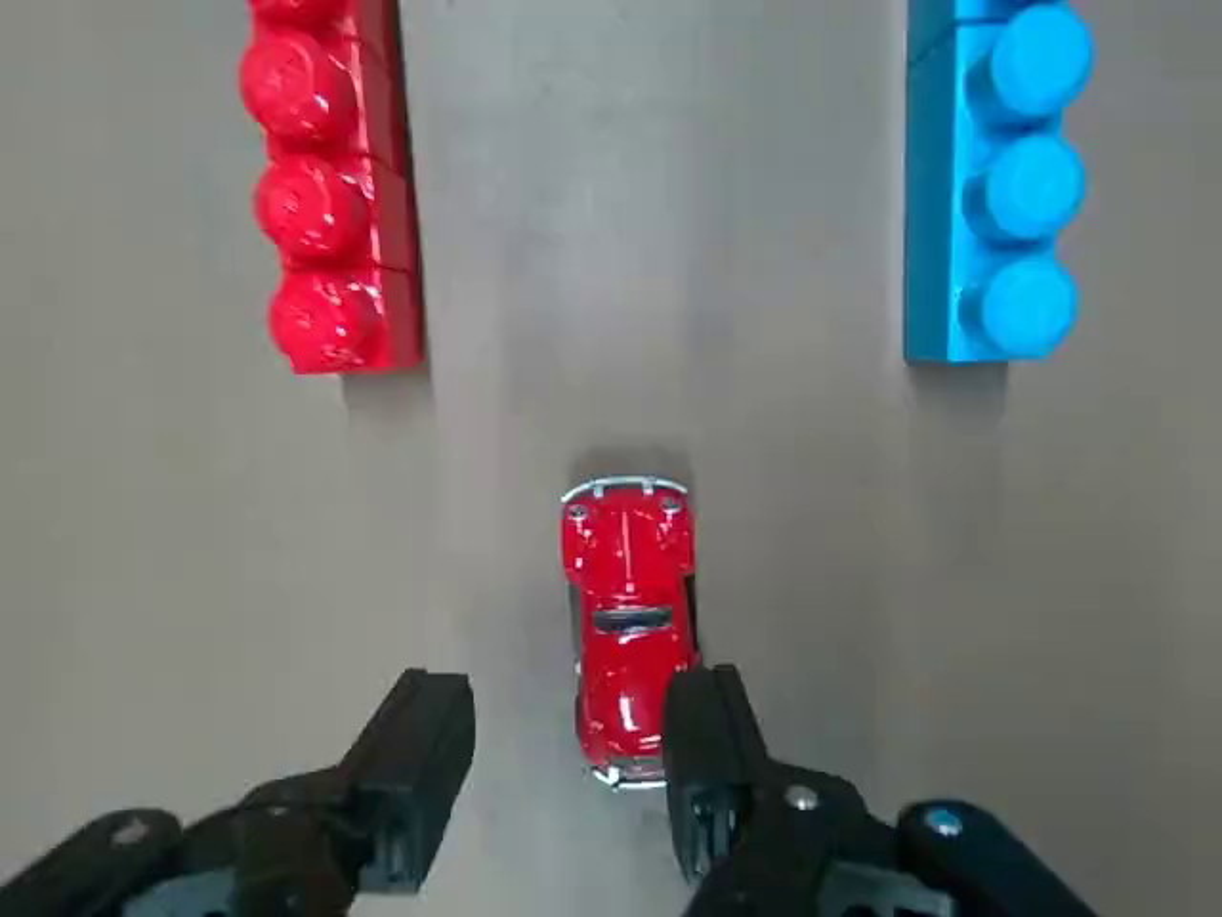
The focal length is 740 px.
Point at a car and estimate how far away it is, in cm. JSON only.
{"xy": [625, 526], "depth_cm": 23.9}
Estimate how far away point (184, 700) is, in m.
0.284
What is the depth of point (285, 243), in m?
0.204
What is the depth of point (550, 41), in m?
0.242
